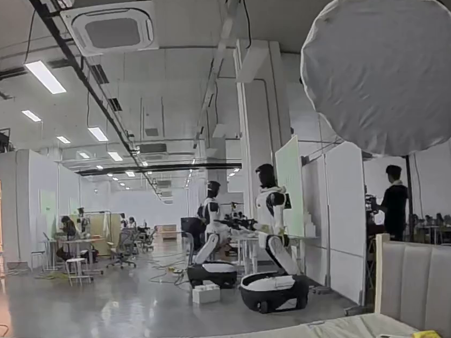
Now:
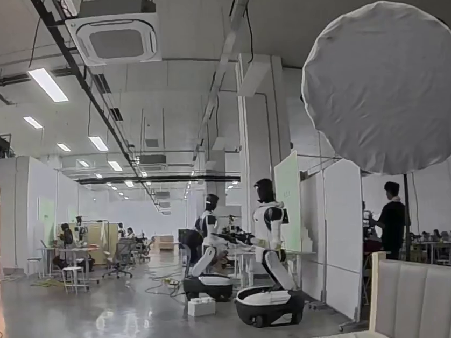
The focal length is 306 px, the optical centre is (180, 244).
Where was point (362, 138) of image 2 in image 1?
[363, 119]
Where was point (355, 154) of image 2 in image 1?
[356, 135]
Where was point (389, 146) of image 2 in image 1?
[390, 127]
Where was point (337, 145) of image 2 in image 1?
[338, 126]
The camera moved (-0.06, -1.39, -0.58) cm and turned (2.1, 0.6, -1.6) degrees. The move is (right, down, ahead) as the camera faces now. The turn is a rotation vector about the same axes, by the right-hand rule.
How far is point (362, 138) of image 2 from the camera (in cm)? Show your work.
Same point in image 1: (363, 119)
Lens distortion: too large to triangulate
Estimated depth: about 111.1 cm
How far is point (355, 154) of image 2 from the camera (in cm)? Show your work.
Same point in image 1: (356, 135)
Lens distortion: too large to triangulate
Estimated depth: about 117.2 cm
